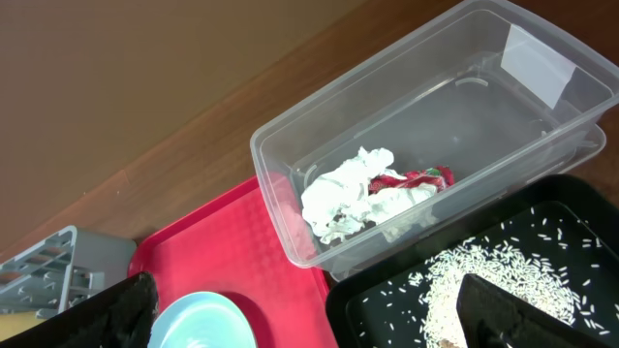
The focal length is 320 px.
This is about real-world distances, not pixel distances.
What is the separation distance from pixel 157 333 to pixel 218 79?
0.429 meters

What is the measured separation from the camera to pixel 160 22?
0.481 metres

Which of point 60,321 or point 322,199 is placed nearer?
point 60,321

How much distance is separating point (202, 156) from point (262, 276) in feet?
0.862

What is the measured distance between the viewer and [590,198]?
0.283m

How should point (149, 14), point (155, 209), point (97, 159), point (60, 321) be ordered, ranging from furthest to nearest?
point (97, 159) → point (155, 209) → point (149, 14) → point (60, 321)

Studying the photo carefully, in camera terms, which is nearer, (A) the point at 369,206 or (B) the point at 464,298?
(B) the point at 464,298

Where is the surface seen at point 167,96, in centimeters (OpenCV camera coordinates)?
(-26.2, -14.3, 57.4)

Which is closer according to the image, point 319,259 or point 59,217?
point 319,259

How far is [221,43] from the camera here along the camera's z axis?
0.541 m

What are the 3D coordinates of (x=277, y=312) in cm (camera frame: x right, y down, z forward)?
(-3.8, 16.6, 37.5)

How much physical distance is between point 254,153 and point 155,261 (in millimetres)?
270

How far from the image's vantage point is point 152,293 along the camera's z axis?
0.093 metres

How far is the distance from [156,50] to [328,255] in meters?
0.446

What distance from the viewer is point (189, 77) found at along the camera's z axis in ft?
1.850

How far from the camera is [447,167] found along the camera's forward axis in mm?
375

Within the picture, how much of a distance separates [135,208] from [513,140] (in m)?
0.602

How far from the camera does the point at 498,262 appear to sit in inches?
12.20

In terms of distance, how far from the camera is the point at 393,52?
14.20 inches

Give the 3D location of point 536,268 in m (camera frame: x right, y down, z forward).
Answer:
(0.214, 0.090, 0.295)

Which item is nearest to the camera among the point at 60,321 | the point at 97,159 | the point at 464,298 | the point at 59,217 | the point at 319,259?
the point at 60,321

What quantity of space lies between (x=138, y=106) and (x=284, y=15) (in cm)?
30.9

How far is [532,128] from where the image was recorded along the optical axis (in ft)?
1.159
